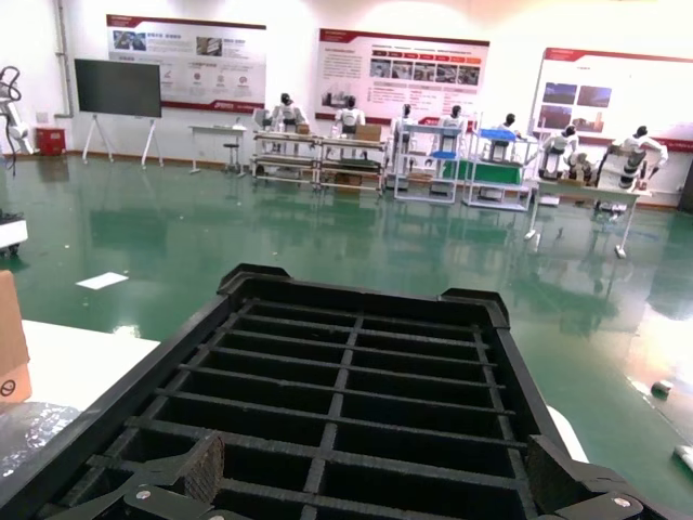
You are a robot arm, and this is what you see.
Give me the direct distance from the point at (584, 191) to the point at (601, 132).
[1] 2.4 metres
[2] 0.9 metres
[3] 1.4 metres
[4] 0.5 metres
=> [1] 2.4 metres
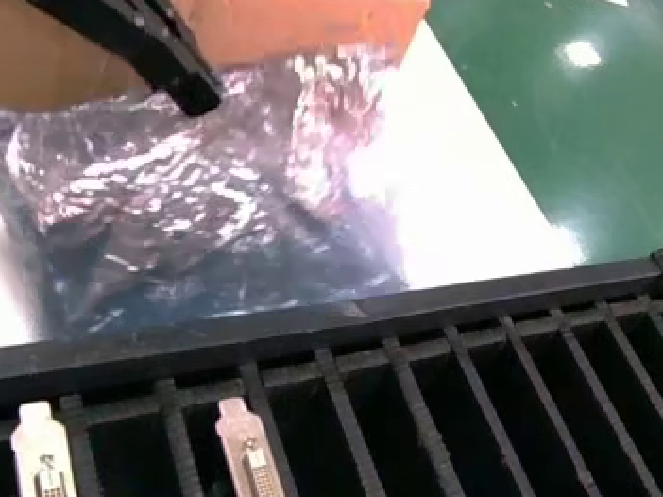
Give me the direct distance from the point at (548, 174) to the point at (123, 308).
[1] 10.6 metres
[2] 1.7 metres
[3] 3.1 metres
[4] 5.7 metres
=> [2] 1.7 metres
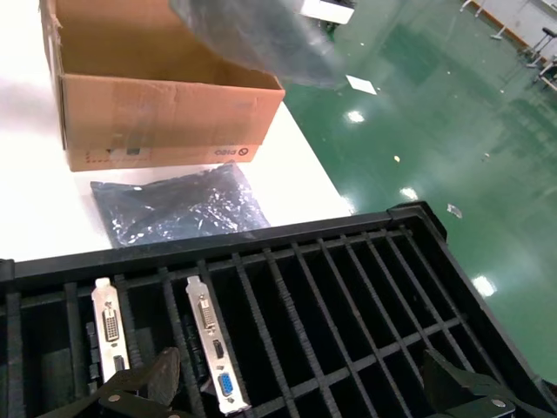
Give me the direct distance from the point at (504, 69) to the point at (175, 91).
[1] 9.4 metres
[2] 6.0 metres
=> [2] 6.0 metres
